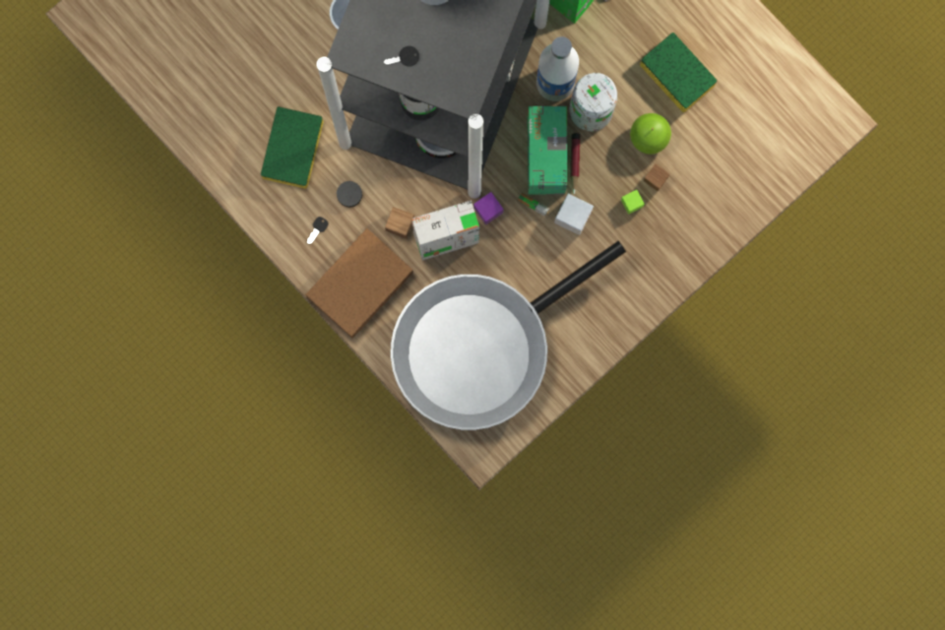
Query: checking depth order, the pan at (476, 346) or the surface at (556, 593) nearer the camera?
[A] the surface at (556, 593) [B] the pan at (476, 346)
Result: B
Query: checking depth order, the surface at (655, 65) or the surface at (404, 94) nearer the camera?
[A] the surface at (404, 94) [B] the surface at (655, 65)
Result: A
Query: checking depth order, the surface at (629, 521) or the surface at (793, 167) nearer the camera?
[A] the surface at (629, 521) [B] the surface at (793, 167)
Result: B
Query: What is the distance between the box at (546, 150) and the block at (399, 222), measured point to point?
[A] 25 centimetres [B] 44 centimetres [C] 134 centimetres [D] 77 centimetres
Result: A
Query: At what distance from the camera does the block at (399, 222) appear?
[A] 204 centimetres [B] 342 centimetres
Result: B
Query: Where along the depth axis is the box at (546, 150), counting from the camera?
[A] 220 centimetres [B] 142 centimetres [C] 340 centimetres
Result: C
